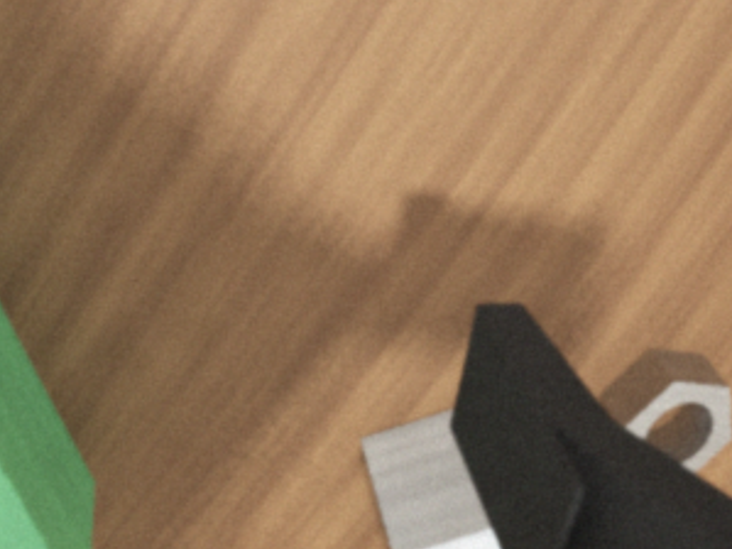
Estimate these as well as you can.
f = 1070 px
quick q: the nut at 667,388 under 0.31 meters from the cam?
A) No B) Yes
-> B
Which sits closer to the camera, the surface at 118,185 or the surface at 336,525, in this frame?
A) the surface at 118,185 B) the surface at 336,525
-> A
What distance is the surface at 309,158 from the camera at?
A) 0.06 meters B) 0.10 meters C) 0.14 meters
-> C
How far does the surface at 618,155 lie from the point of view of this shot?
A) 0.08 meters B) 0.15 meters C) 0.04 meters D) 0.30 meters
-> B
